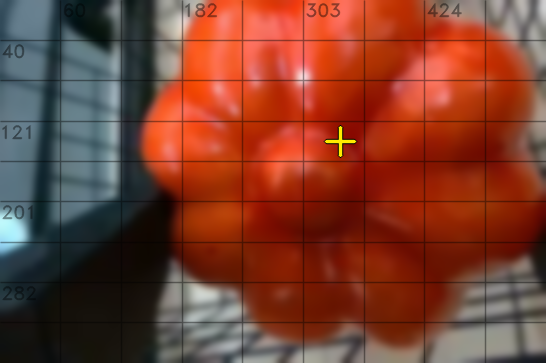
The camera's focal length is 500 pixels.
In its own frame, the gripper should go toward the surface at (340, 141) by 0.4 cm left and 2.0 cm up.
